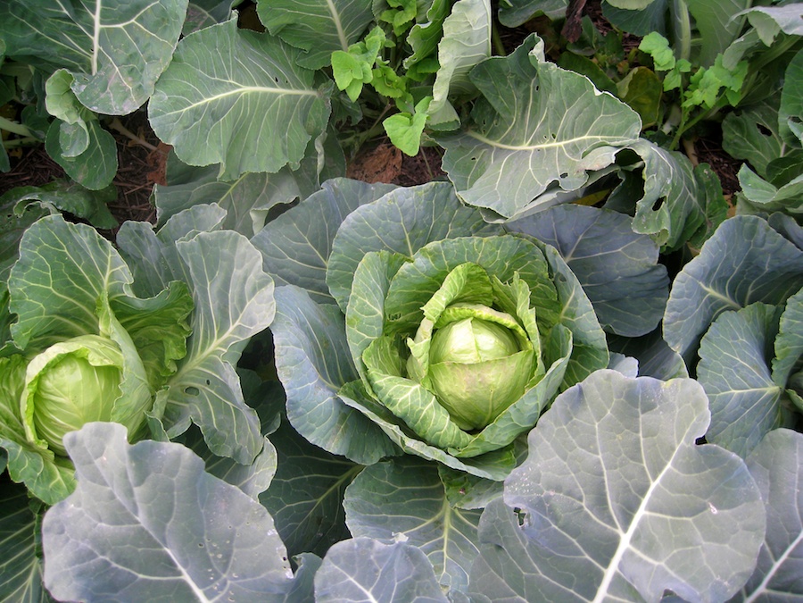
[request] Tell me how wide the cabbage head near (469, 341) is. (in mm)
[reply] 277 mm.
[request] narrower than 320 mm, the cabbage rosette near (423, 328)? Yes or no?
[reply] No.
